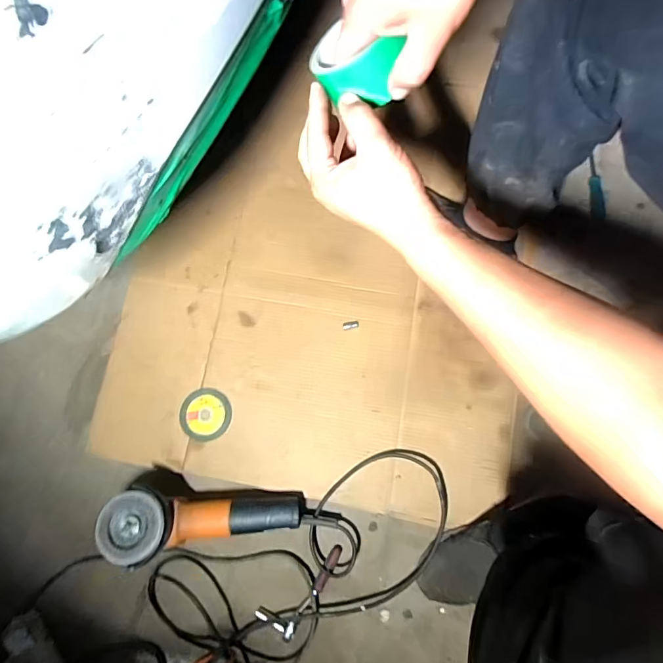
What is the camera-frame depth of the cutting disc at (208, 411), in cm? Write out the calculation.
Edge pixels: (205, 387), (205, 442)
Physical size across the line of sight ≈ 9.3 cm
Size in pixels = 442 − 387 = 55 px
Focal length ≈ 430 px
Distance = focal length × physical size / size in pixels = 430 × 9.3 / 55 = 72.7 cm
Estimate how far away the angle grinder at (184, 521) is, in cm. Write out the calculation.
Edge pixels: (96, 546), (303, 496)
Physical size across the line of sight ≈ 32.3 cm
Size in pixels = √((303 − 96)² + (546 − 496)²) = 213 px
Distance = focal length × physical size / size in pixels = 430 × 32.3 / 213 = 65.2 cm
